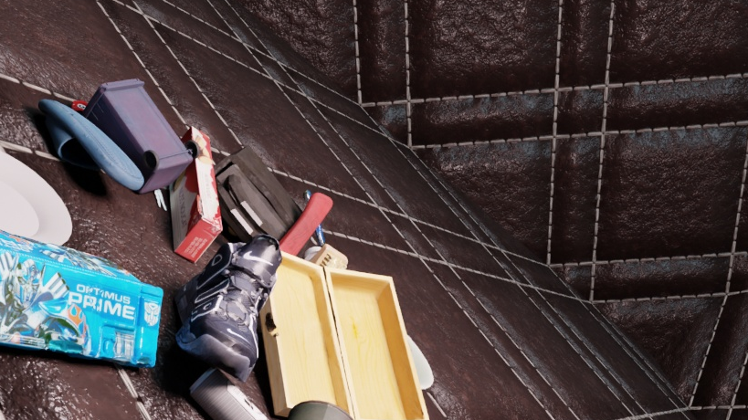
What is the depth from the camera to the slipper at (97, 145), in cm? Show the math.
Edges: (38, 104), (141, 188)
Actual size parallel to the image plane ≈ 18.6 cm
Size in the image = √((141 - 38)² + (188 - 104)²) = 133 px
Focal length ≈ 840 px
Distance = focal length · actual size / size in the image = 840 · 18.6 / 133 = 117.5 cm
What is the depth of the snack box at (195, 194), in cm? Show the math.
Edges: (188, 129), (200, 257)
Actual size parallel to the image plane ≈ 19.7 cm
Size in the image = √((200 - 188)² + (257 - 129)²) = 129 px
Distance = focal length · actual size / size in the image = 840 · 19.7 / 129 = 128.3 cm
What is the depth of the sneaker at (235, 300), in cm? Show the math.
Edges: (267, 235), (234, 375)
Actual size parallel to the image plane ≈ 17.2 cm
Size in the image = √((267 - 234)² + (375 - 235)²) = 144 px
Distance = focal length · actual size / size in the image = 840 · 17.2 / 144 = 100.3 cm
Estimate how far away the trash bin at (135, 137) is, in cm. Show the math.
Edges: (102, 83), (173, 182)
Actual size parallel to the image plane ≈ 18.1 cm
Size in the image = √((173 - 102)² + (182 - 83)²) = 122 px
Distance = focal length · actual size / size in the image = 840 · 18.1 / 122 = 124.6 cm
